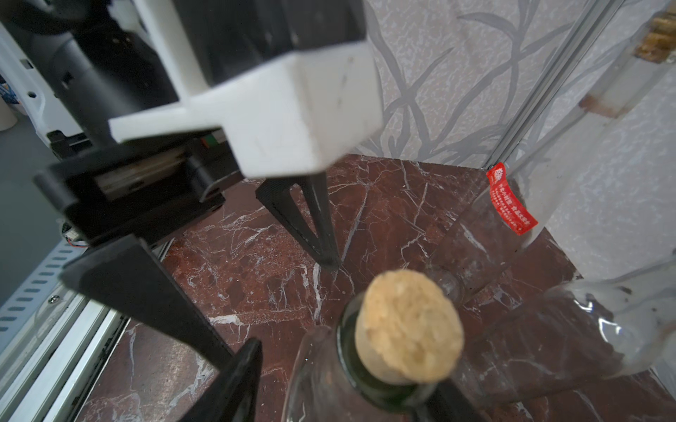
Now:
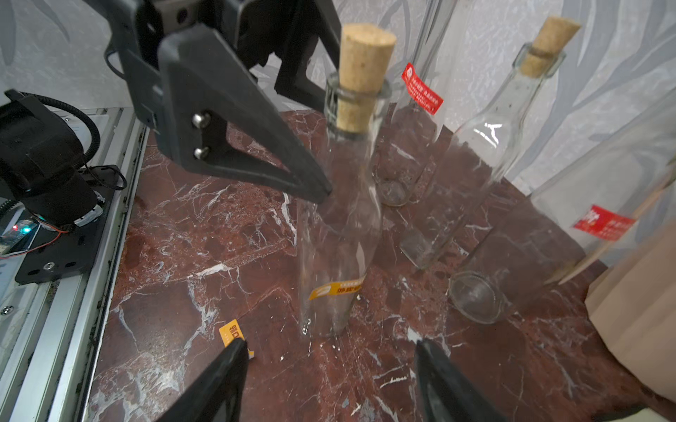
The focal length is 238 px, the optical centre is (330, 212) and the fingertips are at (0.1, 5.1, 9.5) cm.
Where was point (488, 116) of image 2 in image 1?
[609, 299]
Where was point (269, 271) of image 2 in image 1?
[278, 343]
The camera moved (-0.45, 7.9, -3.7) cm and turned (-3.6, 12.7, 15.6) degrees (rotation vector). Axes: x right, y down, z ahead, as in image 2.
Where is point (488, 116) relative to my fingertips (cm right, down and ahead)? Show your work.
In image 1: (609, 299)
Lens distortion: small, but non-square pixels can throw off triangulation
Depth by eye ≈ 21.8 cm
Right of the camera ≈ 14.6 cm
Down from the camera ≈ -8.2 cm
Offset = (right, down, depth) − fingertips = (14.6, -8.2, 21.8) − (0.1, 5.1, 9.5) = (14.5, -13.3, 12.3) cm
Between the fingers? no
